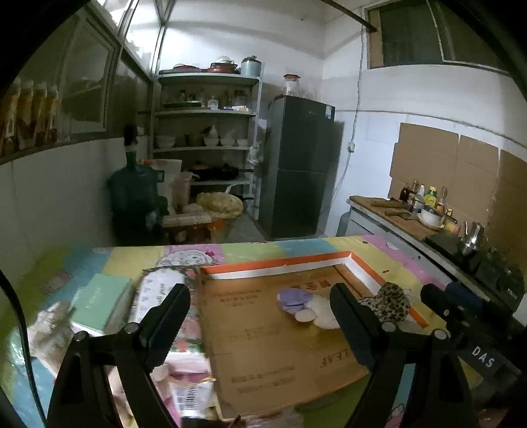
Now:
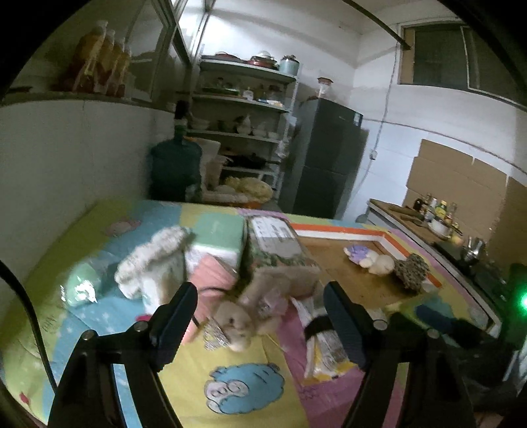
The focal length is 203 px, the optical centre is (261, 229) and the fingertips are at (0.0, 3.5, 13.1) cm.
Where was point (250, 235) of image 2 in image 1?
[133, 302]
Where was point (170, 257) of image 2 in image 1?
[53, 335]
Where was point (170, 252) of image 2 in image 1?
[47, 333]
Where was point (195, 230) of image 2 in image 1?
[77, 302]
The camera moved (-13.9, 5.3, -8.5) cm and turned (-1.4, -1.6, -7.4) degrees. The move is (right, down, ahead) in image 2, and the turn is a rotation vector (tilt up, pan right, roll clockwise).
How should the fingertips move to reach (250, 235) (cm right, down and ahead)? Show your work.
Match in image 1: (133, 302)
Lens distortion: too large to triangulate
Depth by eye ≈ 28.5 cm
Right of the camera = (x - centre x) × depth / focal length = (250 - 261) × 28.5 / 203 = -1.5 cm
Down from the camera = (y - centre y) × depth / focal length = (235 - 229) × 28.5 / 203 = 0.8 cm
Offset = (right, down, depth) - fingertips = (-1.5, 0.8, 28.5) - (0.0, 3.5, 13.1) = (-1.5, -2.7, 15.4) cm
Between the fingers? no
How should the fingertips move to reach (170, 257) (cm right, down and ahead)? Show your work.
Match in image 1: (53, 335)
Lens distortion: too large to triangulate
Depth by eye ≈ 19.4 cm
Right of the camera ≈ -9.4 cm
Down from the camera ≈ 2.9 cm
Offset = (right, down, depth) - fingertips = (-9.4, 2.9, 19.4) - (0.0, 3.5, 13.1) = (-9.4, -0.6, 6.3) cm
Between the fingers? no
